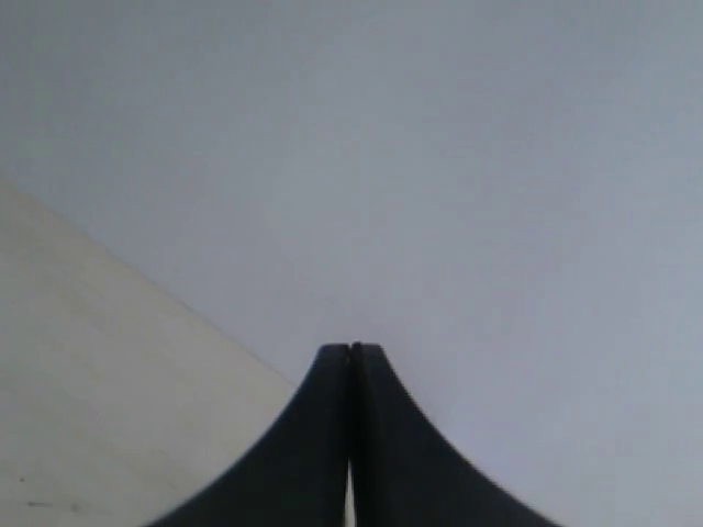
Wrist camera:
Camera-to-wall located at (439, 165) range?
62.0 cm.
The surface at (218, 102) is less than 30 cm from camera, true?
Nope.
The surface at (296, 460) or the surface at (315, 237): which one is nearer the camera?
The surface at (296, 460).
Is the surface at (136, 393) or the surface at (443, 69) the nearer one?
The surface at (136, 393).
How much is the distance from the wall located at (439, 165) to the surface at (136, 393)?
39.4 cm.
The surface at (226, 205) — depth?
64.2 cm.
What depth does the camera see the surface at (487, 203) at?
63.4 cm.
